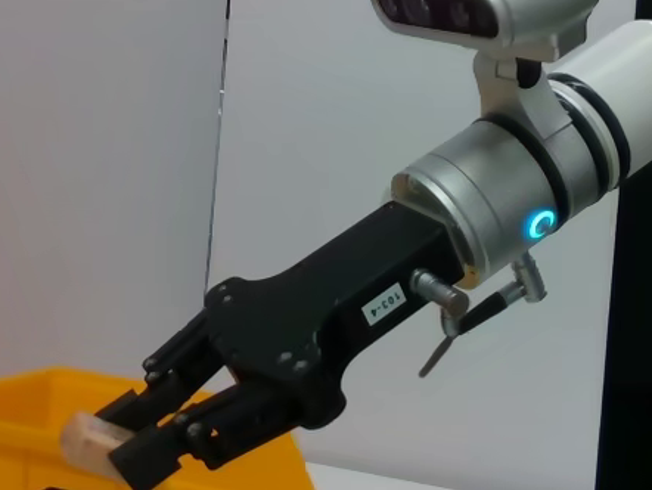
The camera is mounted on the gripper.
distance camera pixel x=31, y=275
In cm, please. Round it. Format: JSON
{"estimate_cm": 69}
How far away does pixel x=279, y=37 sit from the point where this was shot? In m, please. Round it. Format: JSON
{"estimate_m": 0.89}
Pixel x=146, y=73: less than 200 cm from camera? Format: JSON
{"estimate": true}
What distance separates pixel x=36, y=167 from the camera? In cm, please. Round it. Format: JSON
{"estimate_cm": 68}
